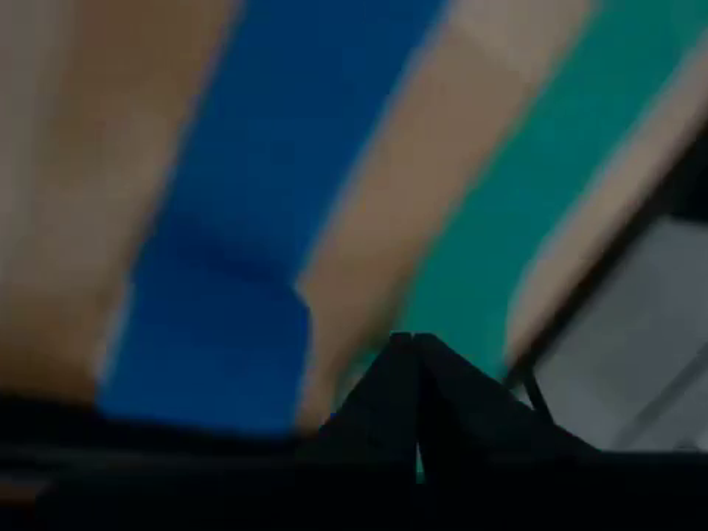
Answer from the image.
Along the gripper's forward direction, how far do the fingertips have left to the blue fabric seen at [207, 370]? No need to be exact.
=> 0.07m more.
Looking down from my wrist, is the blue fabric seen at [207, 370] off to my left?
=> Yep
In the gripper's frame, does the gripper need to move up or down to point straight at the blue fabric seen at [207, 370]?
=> Go down.
